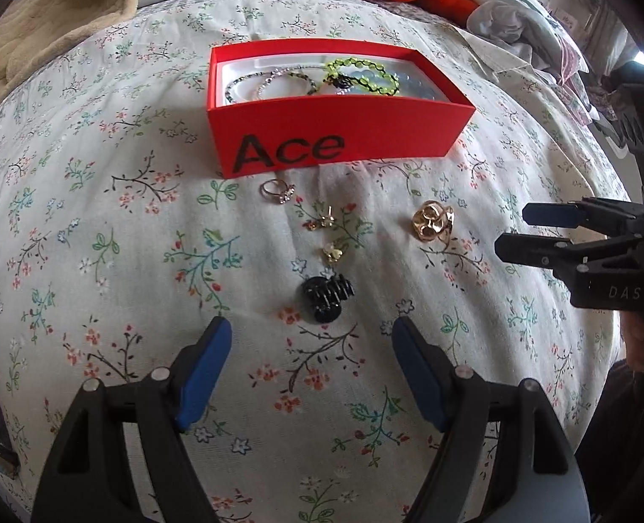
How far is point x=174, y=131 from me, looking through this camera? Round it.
Around 16 cm.
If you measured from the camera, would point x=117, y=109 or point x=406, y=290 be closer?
The closer one is point x=406, y=290.
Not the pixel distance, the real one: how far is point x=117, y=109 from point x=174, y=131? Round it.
approx 10 cm
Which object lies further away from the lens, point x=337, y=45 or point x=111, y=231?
Point x=337, y=45, it's more distant.
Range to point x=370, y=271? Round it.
It's about 15 cm away.
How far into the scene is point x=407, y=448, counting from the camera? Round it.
Around 11 cm.
